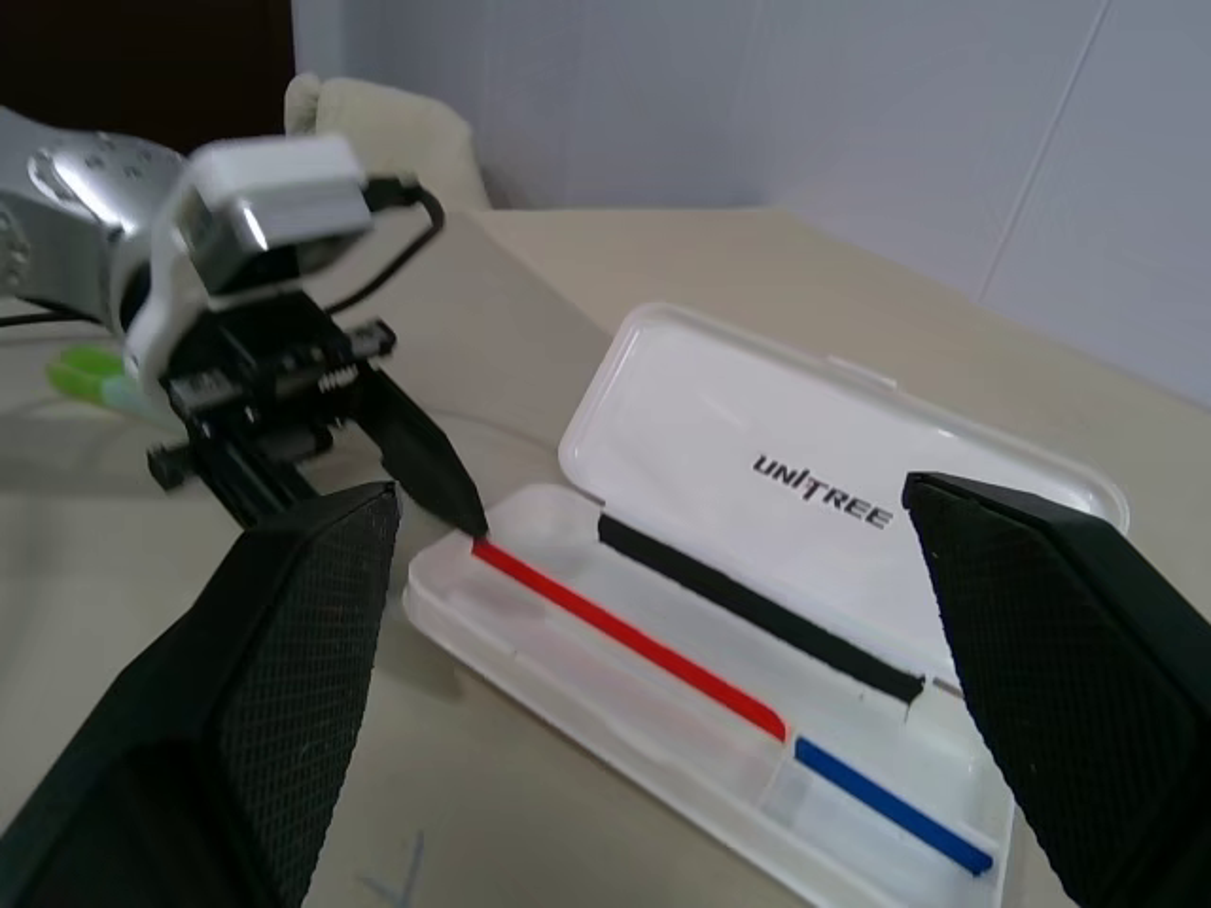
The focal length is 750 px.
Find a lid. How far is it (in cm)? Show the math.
Pixel: (759, 454)
Edges: (789, 607), (889, 380)
Span in the image = √((889 - 789)² + (607 - 380)²) = 248 px
Actual span ≈ 8.8 cm
Depth = focal length × actual span / span in the image = 750 × 8.8 / 248 = 26.6 cm
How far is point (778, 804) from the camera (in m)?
0.220
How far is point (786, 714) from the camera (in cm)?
24.1
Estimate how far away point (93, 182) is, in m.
0.240
